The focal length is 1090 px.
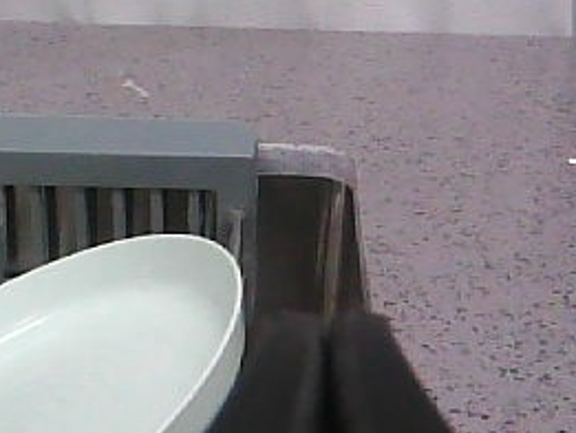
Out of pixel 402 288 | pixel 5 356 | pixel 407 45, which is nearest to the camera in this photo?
pixel 402 288

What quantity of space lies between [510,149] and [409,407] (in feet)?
1.307

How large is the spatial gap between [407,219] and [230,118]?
13.3 centimetres

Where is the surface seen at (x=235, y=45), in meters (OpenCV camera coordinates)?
(-0.030, -0.098, 0.622)

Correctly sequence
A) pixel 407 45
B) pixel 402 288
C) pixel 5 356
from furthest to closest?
pixel 407 45 > pixel 5 356 > pixel 402 288

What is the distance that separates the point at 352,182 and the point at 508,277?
4.60 inches

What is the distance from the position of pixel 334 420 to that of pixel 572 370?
0.782 ft

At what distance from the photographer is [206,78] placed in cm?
56.8

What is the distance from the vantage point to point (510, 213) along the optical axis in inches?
16.45

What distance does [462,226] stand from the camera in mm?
410

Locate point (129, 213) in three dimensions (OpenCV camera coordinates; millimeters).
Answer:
(-71, -1, 492)

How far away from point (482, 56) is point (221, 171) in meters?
0.202

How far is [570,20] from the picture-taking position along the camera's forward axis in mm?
655

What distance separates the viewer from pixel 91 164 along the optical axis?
1.563 ft

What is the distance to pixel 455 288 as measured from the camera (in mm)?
367

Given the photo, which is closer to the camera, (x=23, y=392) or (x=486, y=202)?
(x=23, y=392)

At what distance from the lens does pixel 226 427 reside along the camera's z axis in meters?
0.092

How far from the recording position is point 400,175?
45.7 centimetres

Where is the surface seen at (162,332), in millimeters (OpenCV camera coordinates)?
(-43, 40, 384)

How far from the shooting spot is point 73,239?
1.628 ft

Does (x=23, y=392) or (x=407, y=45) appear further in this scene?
(x=407, y=45)

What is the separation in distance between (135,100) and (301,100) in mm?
82
